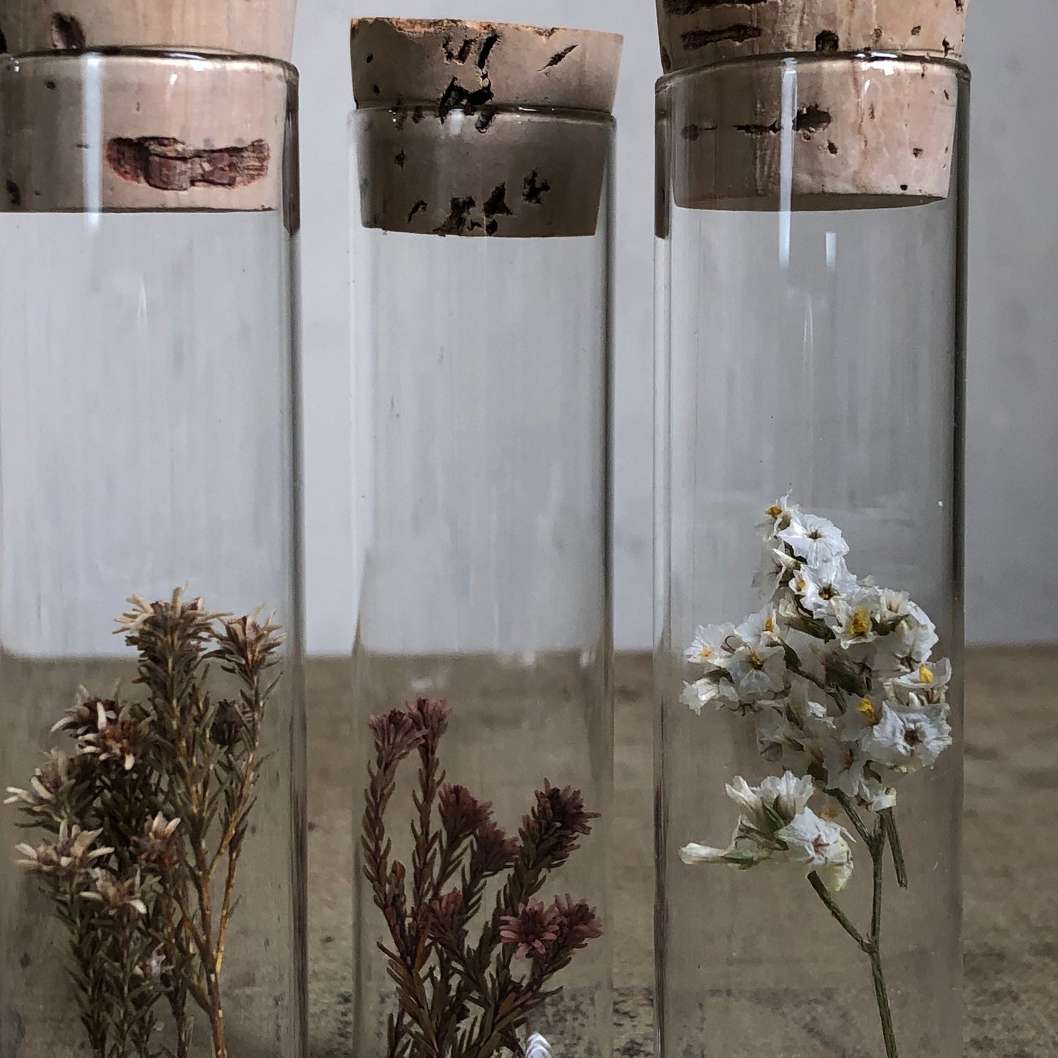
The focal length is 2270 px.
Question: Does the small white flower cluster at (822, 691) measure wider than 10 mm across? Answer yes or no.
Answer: yes

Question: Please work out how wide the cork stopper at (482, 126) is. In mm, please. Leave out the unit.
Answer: 25

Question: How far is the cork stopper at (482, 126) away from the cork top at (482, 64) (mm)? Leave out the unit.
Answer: 6

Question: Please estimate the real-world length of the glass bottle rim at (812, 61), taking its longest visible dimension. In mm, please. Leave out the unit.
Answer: 29

